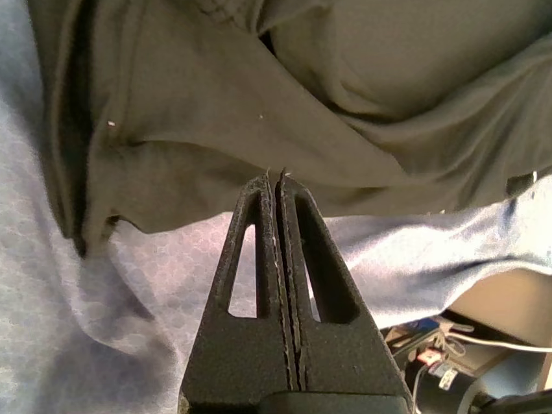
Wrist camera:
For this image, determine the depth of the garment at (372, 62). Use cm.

25.7 cm

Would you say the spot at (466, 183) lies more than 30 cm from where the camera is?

yes

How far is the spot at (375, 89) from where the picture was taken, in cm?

26.6 cm

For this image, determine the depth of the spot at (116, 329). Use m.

0.167 m

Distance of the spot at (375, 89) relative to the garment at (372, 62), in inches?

0.7 in

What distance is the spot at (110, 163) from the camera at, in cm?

14.6 cm

